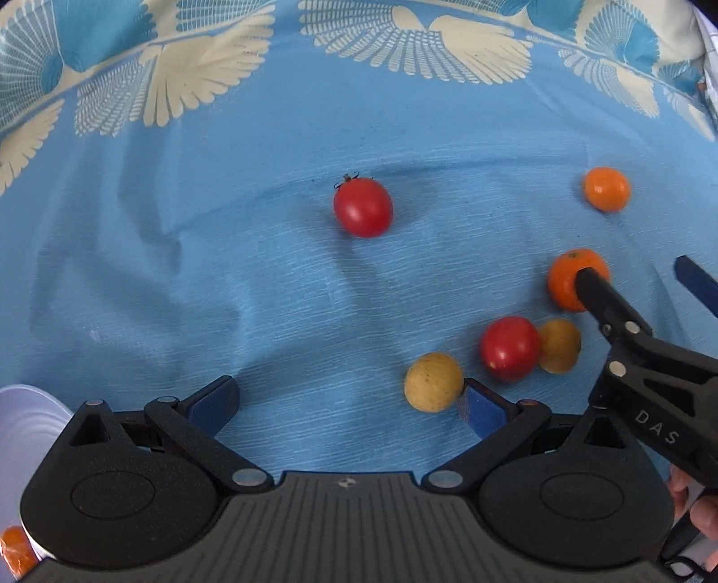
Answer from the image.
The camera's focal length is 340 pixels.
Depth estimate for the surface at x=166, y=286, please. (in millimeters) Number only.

163

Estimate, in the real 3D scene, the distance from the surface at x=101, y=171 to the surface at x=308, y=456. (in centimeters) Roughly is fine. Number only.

24

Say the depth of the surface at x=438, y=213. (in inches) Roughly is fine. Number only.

7

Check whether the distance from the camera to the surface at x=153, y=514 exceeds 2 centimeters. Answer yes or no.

Yes.

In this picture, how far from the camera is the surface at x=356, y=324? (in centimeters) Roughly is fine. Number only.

16

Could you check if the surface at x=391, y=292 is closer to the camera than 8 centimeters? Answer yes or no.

No.

